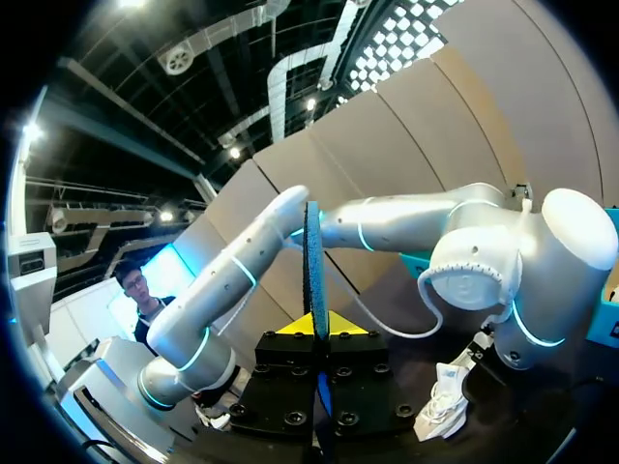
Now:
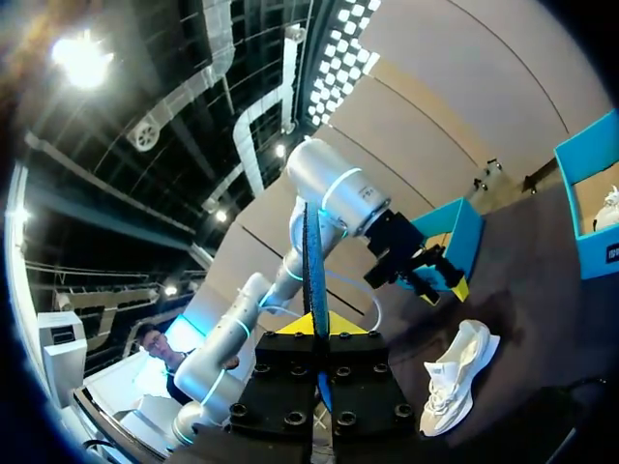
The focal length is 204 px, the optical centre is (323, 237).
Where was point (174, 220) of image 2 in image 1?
[186, 148]
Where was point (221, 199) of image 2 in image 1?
[238, 136]
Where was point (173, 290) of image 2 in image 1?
[169, 216]
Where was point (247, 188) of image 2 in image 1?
[267, 132]
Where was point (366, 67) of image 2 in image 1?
[421, 51]
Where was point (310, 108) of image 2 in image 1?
[353, 72]
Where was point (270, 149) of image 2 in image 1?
[301, 100]
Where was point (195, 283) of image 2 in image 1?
[192, 213]
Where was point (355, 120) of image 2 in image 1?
[402, 95]
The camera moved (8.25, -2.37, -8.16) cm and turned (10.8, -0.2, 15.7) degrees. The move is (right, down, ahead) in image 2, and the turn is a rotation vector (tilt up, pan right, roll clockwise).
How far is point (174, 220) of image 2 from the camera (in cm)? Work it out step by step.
Same point in image 1: (186, 148)
Lens distortion: too large to triangulate
Depth by eye ≈ 506.0 cm
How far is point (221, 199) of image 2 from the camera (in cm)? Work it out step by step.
Same point in image 1: (238, 136)
Lens distortion: too large to triangulate
Depth by eye ≈ 622.2 cm
